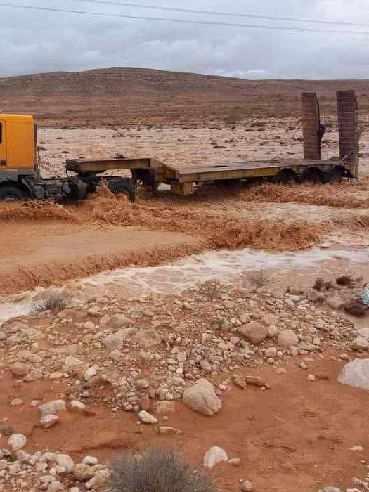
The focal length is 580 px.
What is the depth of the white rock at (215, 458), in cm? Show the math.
Edges: (203, 457), (229, 457)
Actual span ≈ 21.3 cm
Apparent span = 229 - 203 = 26 px
Distance from the camera = focal length · actual span / apparent span = 580 · 21.3 / 26 = 475.2 cm
